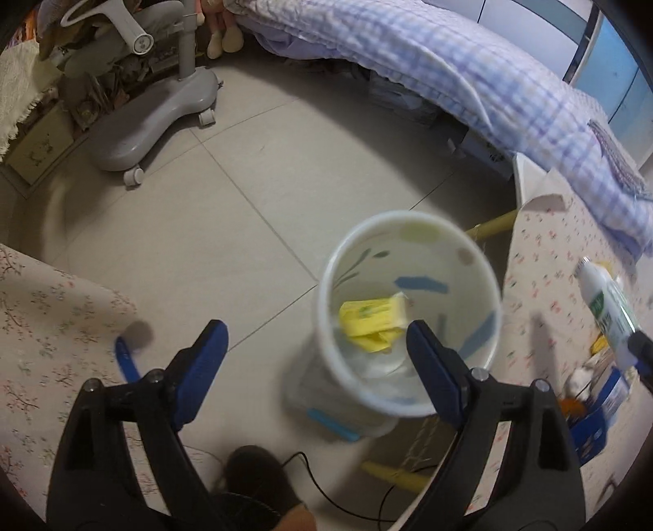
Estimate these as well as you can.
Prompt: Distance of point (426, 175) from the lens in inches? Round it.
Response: Approximately 27in

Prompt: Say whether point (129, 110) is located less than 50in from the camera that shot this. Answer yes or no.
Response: Yes

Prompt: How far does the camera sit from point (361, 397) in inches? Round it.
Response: Approximately 7in

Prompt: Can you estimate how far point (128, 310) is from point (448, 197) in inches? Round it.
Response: Approximately 32in

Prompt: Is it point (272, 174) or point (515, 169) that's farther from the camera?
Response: Point (272, 174)

